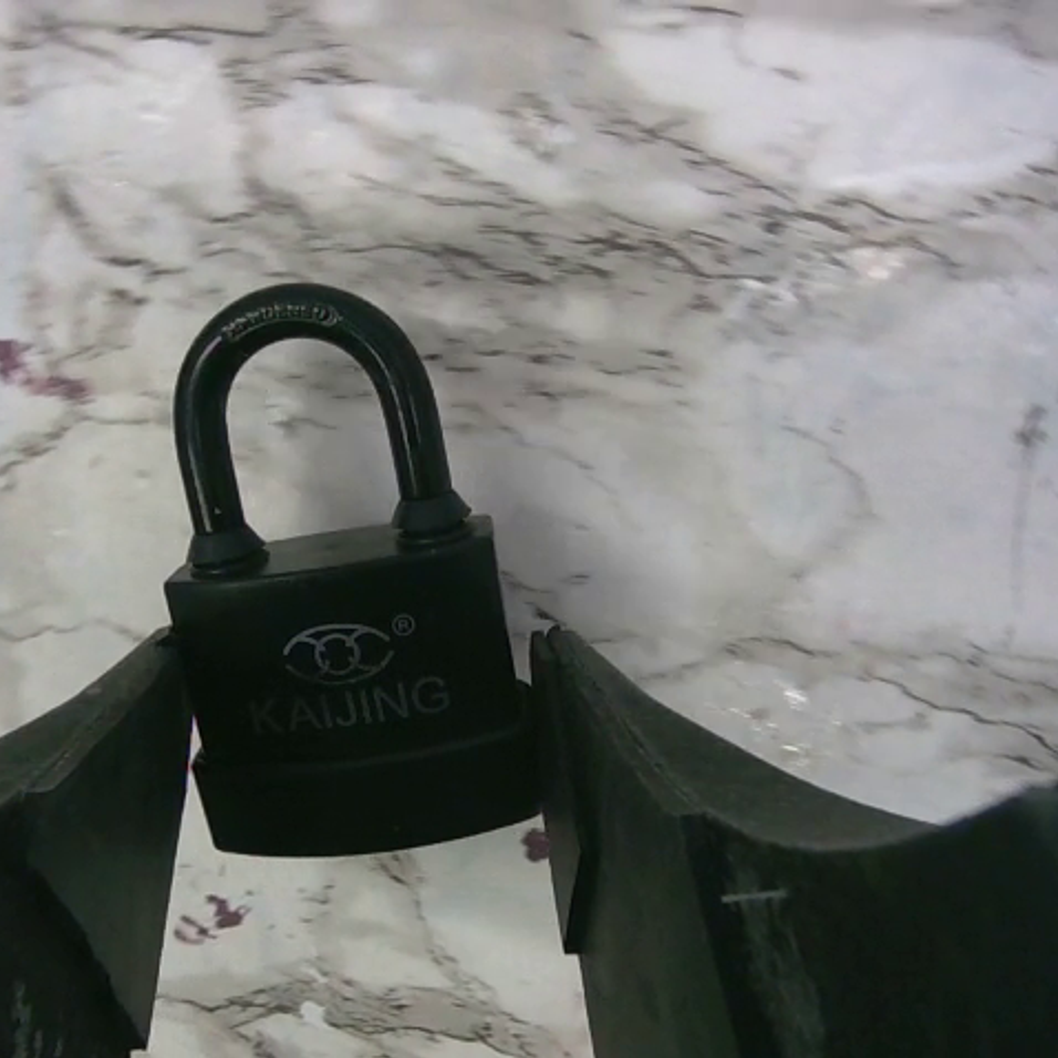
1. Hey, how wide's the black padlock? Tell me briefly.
About 5.0 centimetres.
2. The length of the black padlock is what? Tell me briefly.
Approximately 8.7 centimetres.
